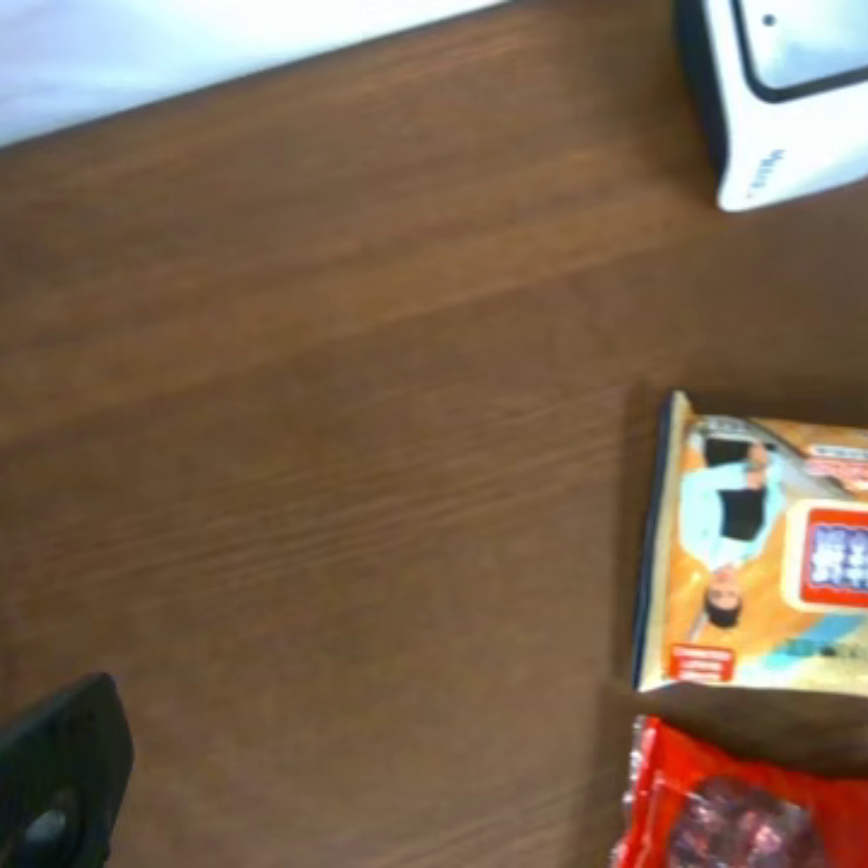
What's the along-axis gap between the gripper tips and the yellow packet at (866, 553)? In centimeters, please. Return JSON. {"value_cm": 21.8}
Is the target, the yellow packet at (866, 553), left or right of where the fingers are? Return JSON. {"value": "right"}
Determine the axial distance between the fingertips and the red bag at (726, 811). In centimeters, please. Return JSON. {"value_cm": 16.0}
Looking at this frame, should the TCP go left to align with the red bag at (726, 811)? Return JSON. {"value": false}
